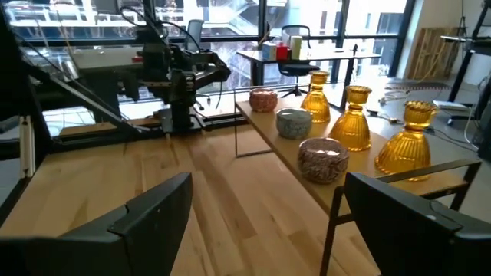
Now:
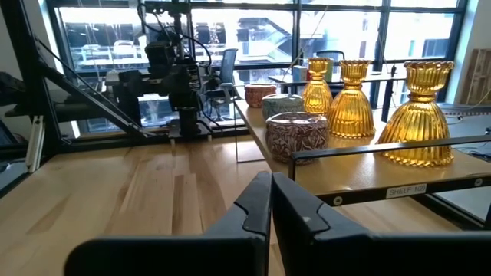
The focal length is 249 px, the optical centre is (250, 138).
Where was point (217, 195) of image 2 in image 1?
[229, 192]
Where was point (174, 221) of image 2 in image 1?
[199, 220]
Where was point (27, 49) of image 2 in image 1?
[6, 46]
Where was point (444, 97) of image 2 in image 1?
[395, 72]
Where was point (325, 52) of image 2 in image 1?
[291, 26]
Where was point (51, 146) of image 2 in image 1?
[39, 147]
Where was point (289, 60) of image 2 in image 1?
[255, 33]
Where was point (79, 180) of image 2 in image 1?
[88, 183]
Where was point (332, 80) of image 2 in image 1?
[300, 57]
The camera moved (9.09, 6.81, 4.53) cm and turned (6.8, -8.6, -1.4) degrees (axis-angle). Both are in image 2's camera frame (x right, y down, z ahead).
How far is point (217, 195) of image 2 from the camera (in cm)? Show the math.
Match in image 1: (229, 192)
Lens distortion: small
With the camera's turn undone = (229, 192) rotated by (-6.8, 8.6, 1.4) degrees = (265, 224)
Shift in x = 265 - 217 = 48 px
Pixels from centre = 265 - 250 = 15 px
Depth = (focal length * move right - pixels from centre * move ahead) / shift = (249 * 9.09 - 15 * 4.53) / 48 = (2263.41 - 67.95) / 48 = 2195.46 / 48 = 45.7 cm
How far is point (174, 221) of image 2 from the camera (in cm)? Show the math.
Match in image 1: (199, 220)
Lens distortion: small
With the camera's turn undone = (199, 220) rotated by (-6.8, 8.6, 1.4) degrees = (233, 251)
Shift in x = 233 - 174 = 59 px
Pixels from centre = 233 - 250 = -17 px
Depth = (focal length * move right - pixels from centre * move ahead) / shift = (249 * 9.09 - (-17) * 4.53) / 59 = (2263.41 - (-77.01)) / 59 = 2340.42 / 59 = 39.7 cm
